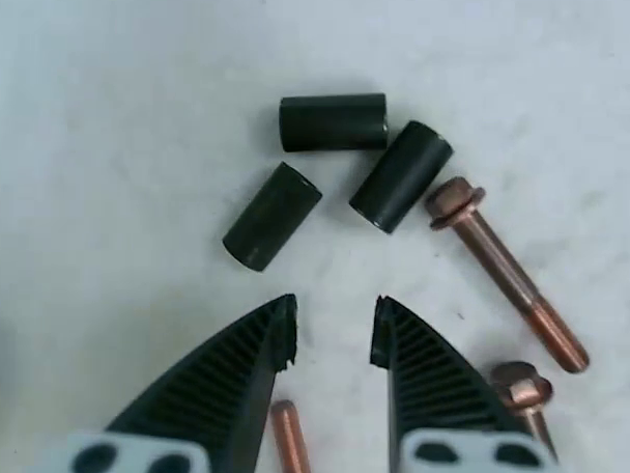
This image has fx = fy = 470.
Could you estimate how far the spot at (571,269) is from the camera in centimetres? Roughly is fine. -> 17
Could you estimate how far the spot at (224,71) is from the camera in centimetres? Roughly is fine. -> 17
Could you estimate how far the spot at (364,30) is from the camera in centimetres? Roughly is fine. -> 17
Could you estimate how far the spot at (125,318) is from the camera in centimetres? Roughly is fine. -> 18
